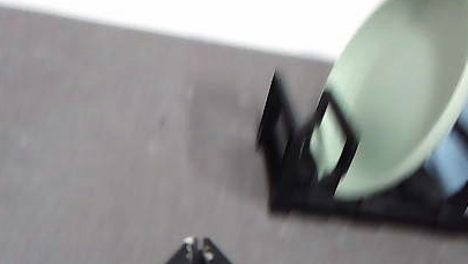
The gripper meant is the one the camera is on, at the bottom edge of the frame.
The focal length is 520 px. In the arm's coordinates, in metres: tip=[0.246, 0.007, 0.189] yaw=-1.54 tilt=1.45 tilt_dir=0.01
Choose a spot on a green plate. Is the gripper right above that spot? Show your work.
Green plate: at (401, 80)
Where the gripper would land: below the picture
Error right in the picture ≈ 0.194 m
Error up in the picture ≈ 0.345 m
Picture right, in the arm's axes = (cos(yaw), sin(yaw)) = (cos(-1.54), sin(-1.54)) = (0.031, -1.000)
Picture up, in the arm's axes = (-sin(yaw), cos(yaw)) = (1.000, 0.031)
Move = error right * picture right + error up * picture up = 0.194 * (0.031, -1.000) + 0.345 * (1.000, 0.031) = (0.351, -0.183) m
Target = tip + move = (0.246, 0.007) + (0.351, -0.183) = (0.597, -0.176) m
Length of the move = sqrt(0.351^2 + (-0.183)^2) = 0.396 m
Lined up (within 0.02 m)? 0.396 >= 0.02, so no
